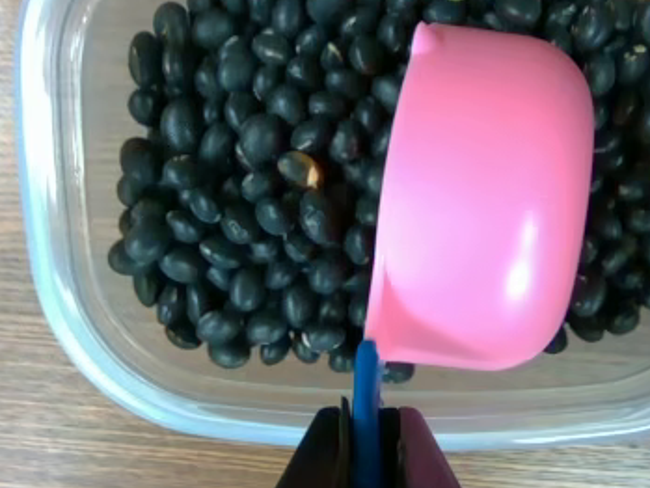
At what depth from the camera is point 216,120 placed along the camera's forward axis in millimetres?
136

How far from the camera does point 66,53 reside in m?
0.121

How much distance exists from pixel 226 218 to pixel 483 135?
0.189 feet

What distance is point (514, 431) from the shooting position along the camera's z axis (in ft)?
0.435

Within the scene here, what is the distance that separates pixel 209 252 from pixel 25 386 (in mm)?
123

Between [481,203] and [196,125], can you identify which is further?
[196,125]

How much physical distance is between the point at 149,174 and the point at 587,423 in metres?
0.112

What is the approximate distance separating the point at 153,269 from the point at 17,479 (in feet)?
0.438

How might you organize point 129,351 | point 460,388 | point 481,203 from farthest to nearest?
point 460,388 > point 129,351 > point 481,203

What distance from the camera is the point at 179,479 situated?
223 millimetres

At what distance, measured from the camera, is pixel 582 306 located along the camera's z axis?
0.144m

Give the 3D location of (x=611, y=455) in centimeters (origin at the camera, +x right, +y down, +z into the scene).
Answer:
(10.4, 7.6, 21.4)

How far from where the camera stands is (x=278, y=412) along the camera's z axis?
0.132 meters

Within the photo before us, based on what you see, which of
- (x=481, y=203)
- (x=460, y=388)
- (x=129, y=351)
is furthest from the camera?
(x=460, y=388)

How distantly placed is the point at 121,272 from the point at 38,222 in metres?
0.024

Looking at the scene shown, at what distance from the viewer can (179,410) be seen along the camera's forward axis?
13.2 cm

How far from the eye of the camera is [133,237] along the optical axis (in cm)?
13.5

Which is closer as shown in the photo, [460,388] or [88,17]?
[88,17]

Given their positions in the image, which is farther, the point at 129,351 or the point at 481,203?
the point at 129,351

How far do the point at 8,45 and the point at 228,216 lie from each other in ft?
0.356

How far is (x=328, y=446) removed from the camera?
0.079m

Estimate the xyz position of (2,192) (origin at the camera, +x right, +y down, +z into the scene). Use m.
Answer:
(-0.102, -0.017, 0.200)

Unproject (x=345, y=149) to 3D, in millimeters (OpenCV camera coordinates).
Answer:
(5, -20, 130)
